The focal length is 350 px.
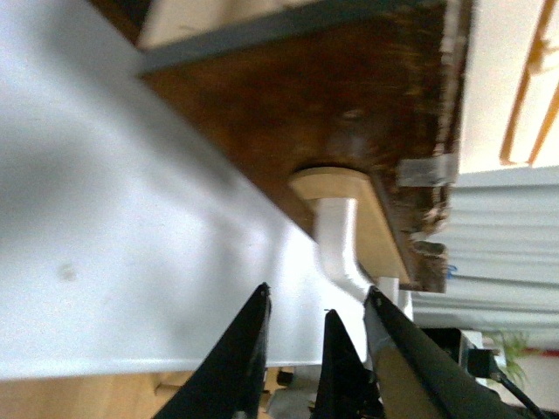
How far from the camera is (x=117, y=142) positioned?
218 millimetres

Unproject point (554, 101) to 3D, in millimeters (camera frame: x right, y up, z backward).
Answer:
(199, 82, -251)

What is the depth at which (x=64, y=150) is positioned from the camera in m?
0.186

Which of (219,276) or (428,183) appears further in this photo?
(219,276)

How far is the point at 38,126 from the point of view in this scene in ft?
0.573

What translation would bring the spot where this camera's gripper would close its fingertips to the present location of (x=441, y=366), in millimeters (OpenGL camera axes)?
(23, -9, 33)

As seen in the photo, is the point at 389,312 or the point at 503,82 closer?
the point at 389,312

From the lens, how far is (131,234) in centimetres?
22.4

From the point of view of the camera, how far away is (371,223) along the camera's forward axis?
152 millimetres

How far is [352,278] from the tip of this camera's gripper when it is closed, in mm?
43

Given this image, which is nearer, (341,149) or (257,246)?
(341,149)

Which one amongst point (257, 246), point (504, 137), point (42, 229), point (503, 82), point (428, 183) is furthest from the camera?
point (257, 246)

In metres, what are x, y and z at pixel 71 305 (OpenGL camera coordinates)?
(-0.111, -0.048, -0.185)

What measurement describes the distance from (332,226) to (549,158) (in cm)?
29.6

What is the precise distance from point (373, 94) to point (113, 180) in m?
0.181

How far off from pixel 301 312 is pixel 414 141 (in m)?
0.432

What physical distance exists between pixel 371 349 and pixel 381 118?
0.060 m

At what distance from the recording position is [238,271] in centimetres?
34.6

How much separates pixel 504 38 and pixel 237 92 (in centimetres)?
19.3

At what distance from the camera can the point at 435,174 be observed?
0.111 metres

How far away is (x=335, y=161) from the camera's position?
11.4cm

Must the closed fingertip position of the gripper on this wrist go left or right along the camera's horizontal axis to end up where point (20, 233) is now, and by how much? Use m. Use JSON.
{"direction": "left", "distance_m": 0.132}

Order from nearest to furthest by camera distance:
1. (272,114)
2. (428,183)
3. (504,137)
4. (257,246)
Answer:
(272,114) → (428,183) → (504,137) → (257,246)

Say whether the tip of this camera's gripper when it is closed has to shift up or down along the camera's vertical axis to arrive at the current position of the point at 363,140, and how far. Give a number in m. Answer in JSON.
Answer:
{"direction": "up", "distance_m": 0.043}

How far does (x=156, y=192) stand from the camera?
0.248m

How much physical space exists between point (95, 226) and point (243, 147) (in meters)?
0.131

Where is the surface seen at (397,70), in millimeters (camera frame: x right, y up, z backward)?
(26, 32, -76)
